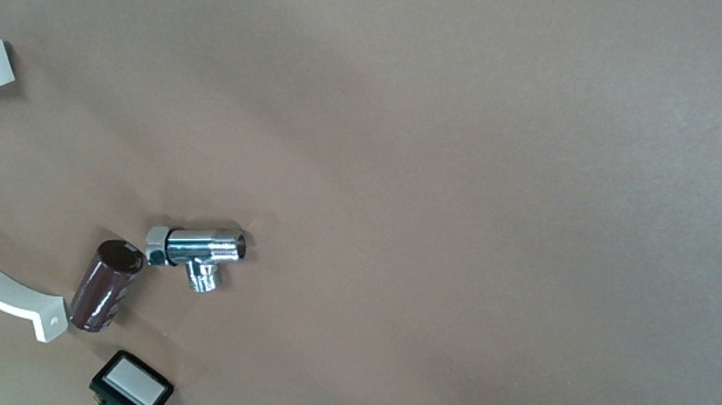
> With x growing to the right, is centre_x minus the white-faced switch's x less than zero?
no
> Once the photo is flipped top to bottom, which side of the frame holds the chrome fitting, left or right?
left
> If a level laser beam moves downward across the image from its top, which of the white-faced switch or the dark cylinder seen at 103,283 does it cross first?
the dark cylinder
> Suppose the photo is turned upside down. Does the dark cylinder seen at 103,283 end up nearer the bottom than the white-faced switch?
yes
